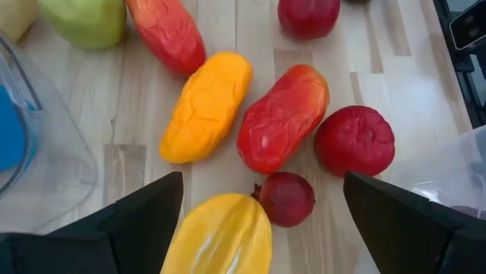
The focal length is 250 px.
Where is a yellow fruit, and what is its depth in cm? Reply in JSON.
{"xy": [215, 90], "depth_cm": 21.6}
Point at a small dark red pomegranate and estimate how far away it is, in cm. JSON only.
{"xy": [284, 195], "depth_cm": 20.6}
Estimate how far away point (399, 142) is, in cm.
28.1
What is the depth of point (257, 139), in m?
0.209
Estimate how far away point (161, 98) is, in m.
0.258
